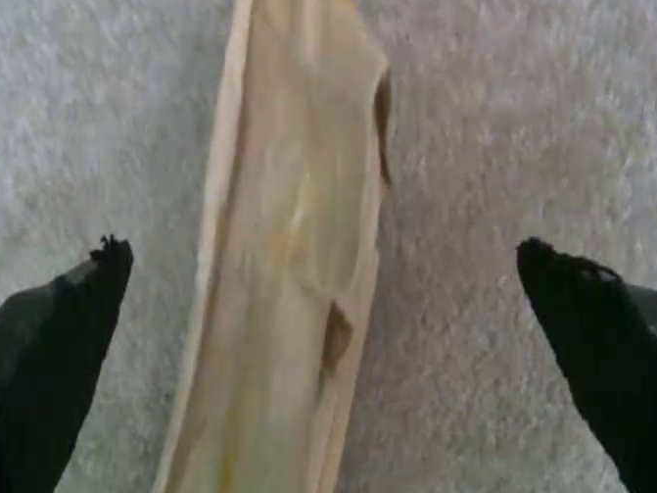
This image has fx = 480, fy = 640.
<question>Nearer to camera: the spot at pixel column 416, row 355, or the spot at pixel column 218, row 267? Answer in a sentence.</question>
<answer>It's the spot at pixel column 218, row 267.</answer>
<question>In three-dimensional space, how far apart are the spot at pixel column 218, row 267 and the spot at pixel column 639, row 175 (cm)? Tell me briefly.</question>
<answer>Looks like 15.9 centimeters.</answer>
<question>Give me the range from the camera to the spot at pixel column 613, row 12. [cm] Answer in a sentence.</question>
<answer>It's 19.1 centimeters away.</answer>
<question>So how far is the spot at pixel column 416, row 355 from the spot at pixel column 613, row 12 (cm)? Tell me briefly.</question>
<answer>Roughly 12.4 centimeters.</answer>
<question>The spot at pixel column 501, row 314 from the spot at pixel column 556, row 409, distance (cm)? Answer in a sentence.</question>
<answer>I'd say 3.2 centimeters.</answer>
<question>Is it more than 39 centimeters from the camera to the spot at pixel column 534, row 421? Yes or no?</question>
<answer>no</answer>
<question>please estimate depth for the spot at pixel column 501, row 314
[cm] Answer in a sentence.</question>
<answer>It's 18.0 centimeters away.</answer>
